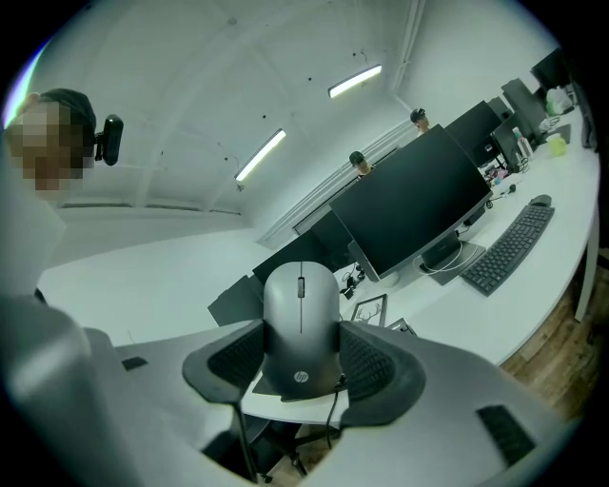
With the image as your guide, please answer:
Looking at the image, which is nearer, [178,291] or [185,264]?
[178,291]

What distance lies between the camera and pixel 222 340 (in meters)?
0.07

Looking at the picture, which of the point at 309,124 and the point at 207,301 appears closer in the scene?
the point at 207,301

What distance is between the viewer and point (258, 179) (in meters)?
3.39

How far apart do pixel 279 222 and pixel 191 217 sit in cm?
200.5

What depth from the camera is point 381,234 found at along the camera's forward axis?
43.4 cm

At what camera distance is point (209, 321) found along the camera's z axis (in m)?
1.62

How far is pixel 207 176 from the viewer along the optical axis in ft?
7.97

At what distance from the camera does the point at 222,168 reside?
2511 millimetres

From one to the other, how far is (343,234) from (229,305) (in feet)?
2.68

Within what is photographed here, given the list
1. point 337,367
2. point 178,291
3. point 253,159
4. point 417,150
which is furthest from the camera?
point 253,159

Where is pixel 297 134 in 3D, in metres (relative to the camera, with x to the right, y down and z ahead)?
(-0.155, -2.602, 2.809)

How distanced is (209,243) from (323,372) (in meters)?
3.02

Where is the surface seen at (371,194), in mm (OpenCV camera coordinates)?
(225, -175, 435)

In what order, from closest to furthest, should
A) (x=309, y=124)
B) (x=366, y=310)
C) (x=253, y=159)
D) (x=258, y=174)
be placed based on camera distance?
(x=366, y=310)
(x=253, y=159)
(x=309, y=124)
(x=258, y=174)

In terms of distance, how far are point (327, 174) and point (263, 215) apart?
1.98 m

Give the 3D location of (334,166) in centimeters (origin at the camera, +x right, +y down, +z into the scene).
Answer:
(72.2, -190.6, 310.3)

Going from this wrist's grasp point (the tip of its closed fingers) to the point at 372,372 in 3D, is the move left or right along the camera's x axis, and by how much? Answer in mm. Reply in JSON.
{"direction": "right", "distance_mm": 46}

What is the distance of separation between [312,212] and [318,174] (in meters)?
1.00

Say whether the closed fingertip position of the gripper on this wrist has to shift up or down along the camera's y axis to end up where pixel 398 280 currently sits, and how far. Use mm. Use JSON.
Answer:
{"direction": "down", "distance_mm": 92}

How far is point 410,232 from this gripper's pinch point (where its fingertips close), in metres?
0.46

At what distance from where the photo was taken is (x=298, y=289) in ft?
0.35

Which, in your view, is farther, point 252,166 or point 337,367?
point 252,166

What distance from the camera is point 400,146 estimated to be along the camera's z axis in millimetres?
2771

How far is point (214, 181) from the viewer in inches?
104.21

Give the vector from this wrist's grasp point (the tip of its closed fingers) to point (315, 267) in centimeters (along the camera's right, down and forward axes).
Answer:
(1.6, -3.7, 0.5)

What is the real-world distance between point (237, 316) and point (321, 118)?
3935 mm
